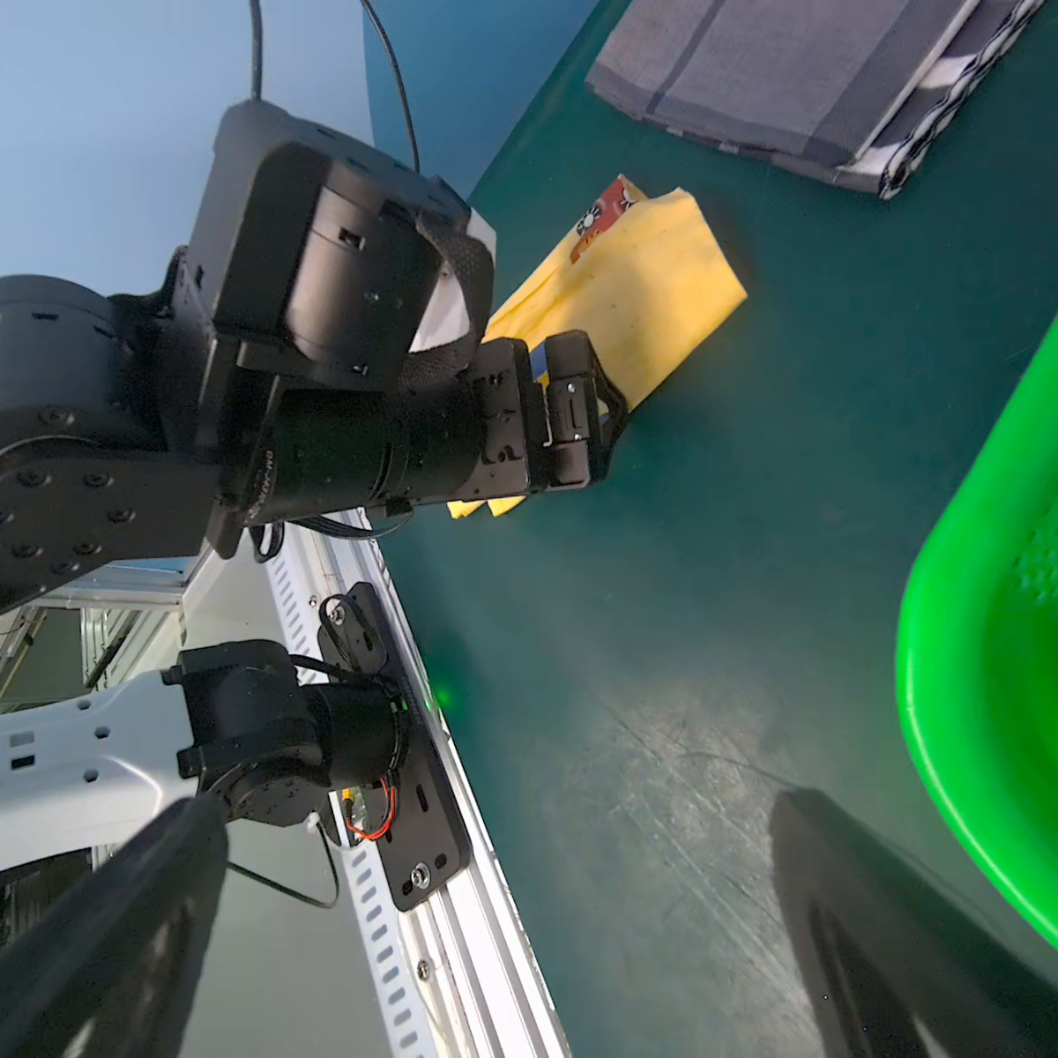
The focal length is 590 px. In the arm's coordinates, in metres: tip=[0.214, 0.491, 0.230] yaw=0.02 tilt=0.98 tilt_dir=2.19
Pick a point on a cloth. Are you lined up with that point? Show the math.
Cloth: at (637, 280)
Where the gripper would land if it went straight down: (810, 762)
Gap right in the image ≈ -0.046 m
Gap up in the image ≈ 0.227 m
Image right, in the arm's axes = (cos(yaw), sin(yaw)) = (cos(0.02), sin(0.02)) = (1.000, 0.020)
Image up, in the arm's axes = (-sin(yaw), cos(yaw)) = (-0.020, 1.000)
Move = gap right * image right + gap up * image up = -0.046 * (1.000, 0.020) + 0.227 * (-0.020, 1.000) = (-0.051, 0.226) m
Goal = tip + move = (0.214, 0.491) + (-0.051, 0.226) = (0.163, 0.717) m
Length of the move = sqrt((-0.051)^2 + 0.226^2) = 0.232 m
Lined up (within 0.02 m)? 0.232 >= 0.02, so no
